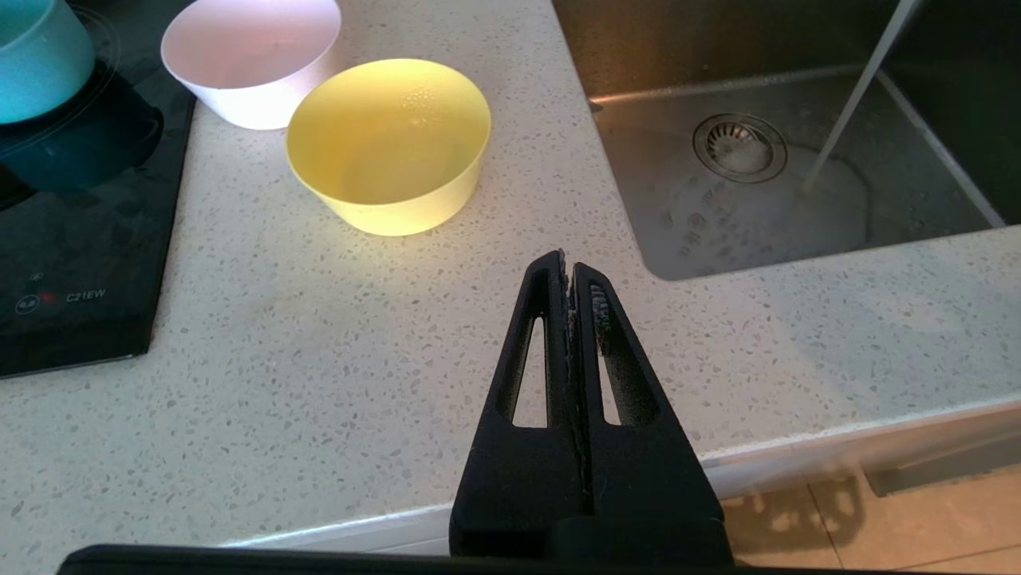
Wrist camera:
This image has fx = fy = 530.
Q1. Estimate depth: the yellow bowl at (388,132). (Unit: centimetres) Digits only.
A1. 35.3

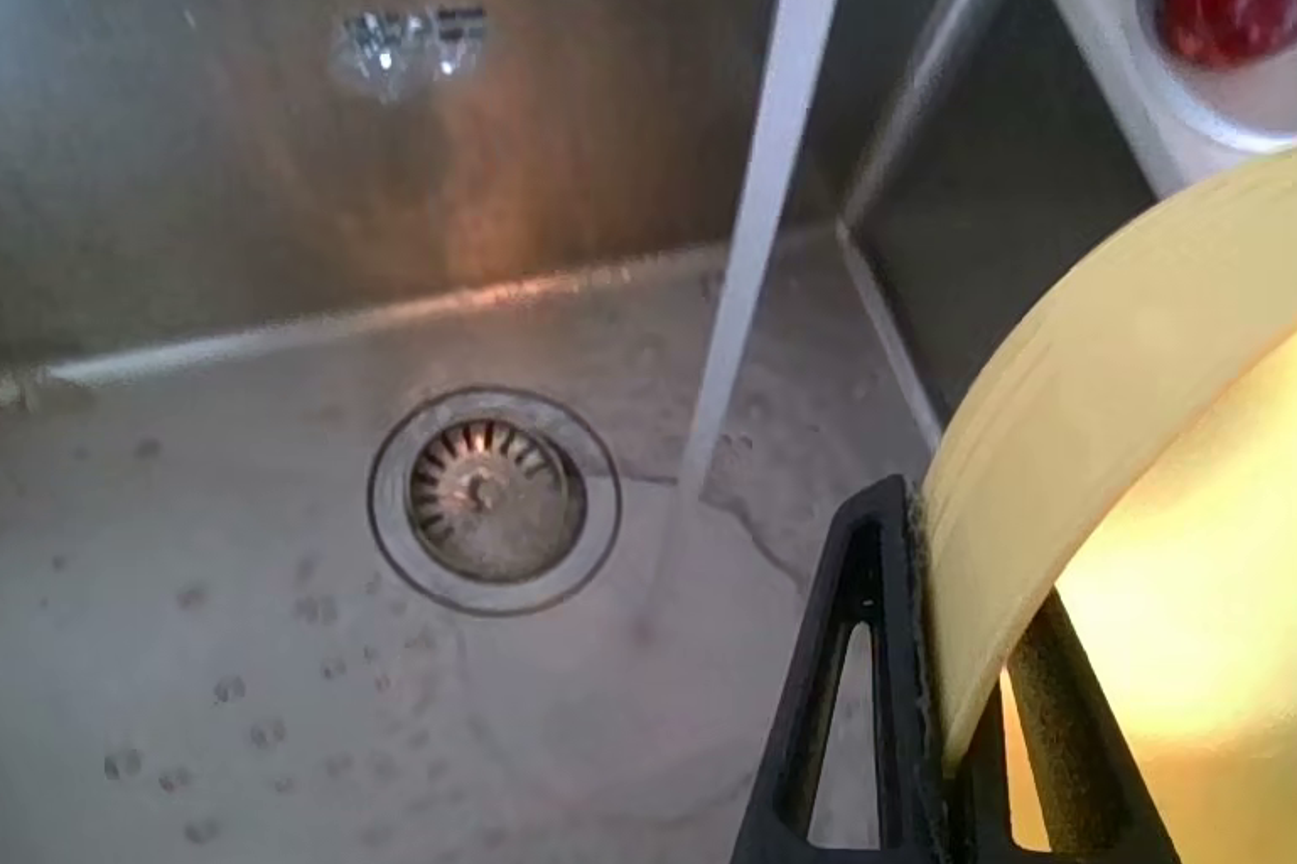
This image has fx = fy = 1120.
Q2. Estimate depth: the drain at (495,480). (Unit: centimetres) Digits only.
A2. 55.1

